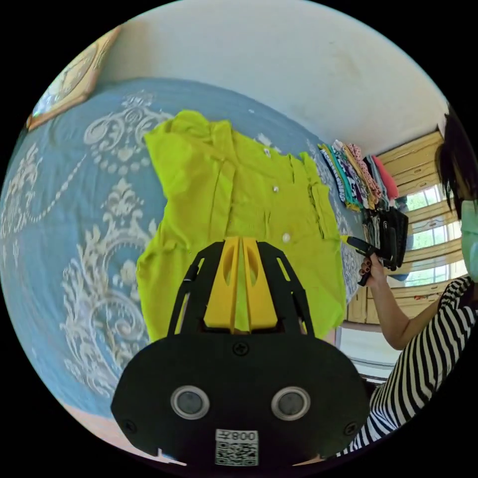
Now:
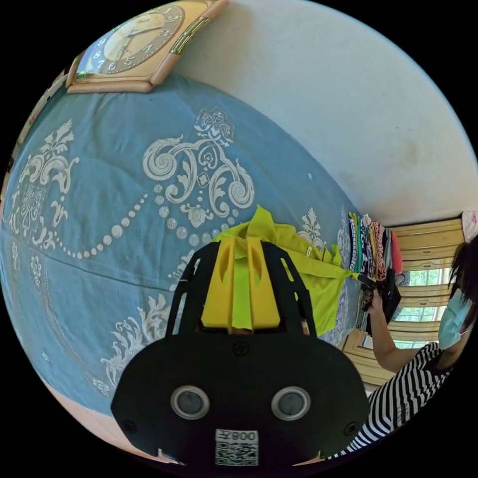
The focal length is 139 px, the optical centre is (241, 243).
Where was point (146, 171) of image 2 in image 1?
[85, 141]
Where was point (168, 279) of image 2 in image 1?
[101, 209]
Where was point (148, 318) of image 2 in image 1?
[85, 255]
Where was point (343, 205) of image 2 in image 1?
[308, 138]
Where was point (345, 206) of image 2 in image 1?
[311, 139]
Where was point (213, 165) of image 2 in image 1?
[138, 118]
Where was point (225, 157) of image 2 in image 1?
[149, 111]
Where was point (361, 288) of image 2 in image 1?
[362, 222]
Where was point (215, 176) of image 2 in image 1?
[140, 124]
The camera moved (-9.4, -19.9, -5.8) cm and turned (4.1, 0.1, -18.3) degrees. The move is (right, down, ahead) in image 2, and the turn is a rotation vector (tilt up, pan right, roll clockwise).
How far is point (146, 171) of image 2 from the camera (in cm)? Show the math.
In image 1: (85, 141)
Lens distortion: too large to triangulate
Estimated depth ≈ 22.0 cm
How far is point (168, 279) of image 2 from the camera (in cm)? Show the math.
In image 1: (101, 209)
Lens distortion: too large to triangulate
Estimated depth ≈ 24.1 cm
